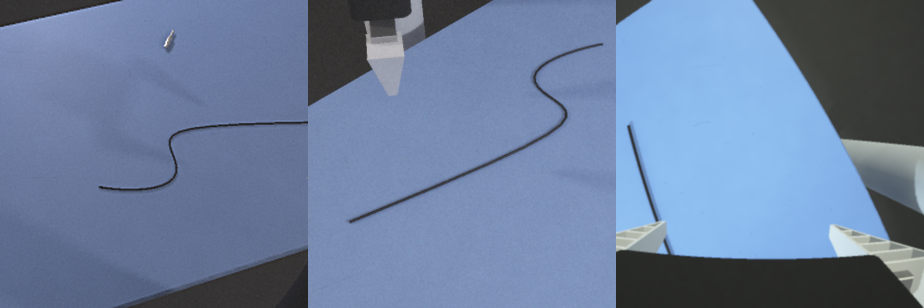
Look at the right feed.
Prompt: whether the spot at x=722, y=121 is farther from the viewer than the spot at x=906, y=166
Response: no

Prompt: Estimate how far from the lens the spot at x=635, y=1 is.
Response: 106.3 cm

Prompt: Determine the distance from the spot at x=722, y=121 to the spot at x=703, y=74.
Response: 4.7 cm

